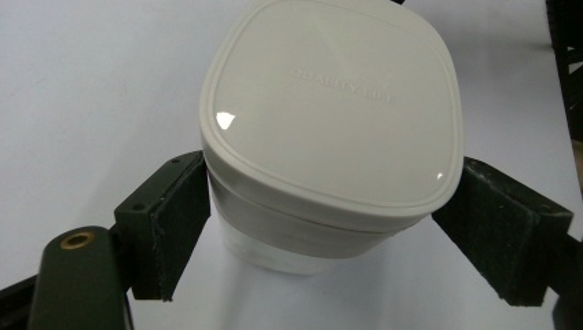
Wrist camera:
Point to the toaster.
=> I don't see the toaster anywhere in the frame.
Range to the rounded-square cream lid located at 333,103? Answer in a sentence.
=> Measured from the camera, the rounded-square cream lid located at 333,103 is 7.9 cm away.
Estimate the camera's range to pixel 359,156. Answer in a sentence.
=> The z-distance from the camera to pixel 359,156 is 7.4 cm.
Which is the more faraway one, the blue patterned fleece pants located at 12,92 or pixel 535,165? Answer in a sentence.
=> I'd need a view that shows the blue patterned fleece pants, and this one doesn't.
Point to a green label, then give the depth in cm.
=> This image doesn't seem to have a green label in it.
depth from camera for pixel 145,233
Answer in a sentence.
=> Along the camera's viewing axis, pixel 145,233 is 6.8 cm out.
